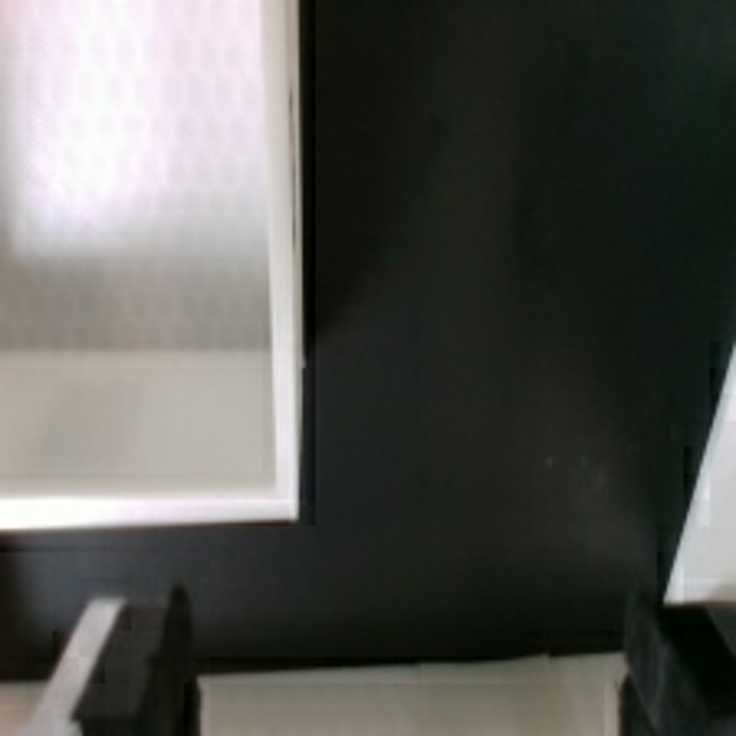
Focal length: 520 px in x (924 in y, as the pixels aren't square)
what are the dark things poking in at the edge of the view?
the gripper's fingers
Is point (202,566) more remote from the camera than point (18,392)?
Yes
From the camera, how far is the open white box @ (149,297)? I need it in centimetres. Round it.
15 centimeters
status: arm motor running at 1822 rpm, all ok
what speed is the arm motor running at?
the arm motor is running at 1822 rpm.
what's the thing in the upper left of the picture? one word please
box
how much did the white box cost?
the photo can't show what it cost, so i can't tell.
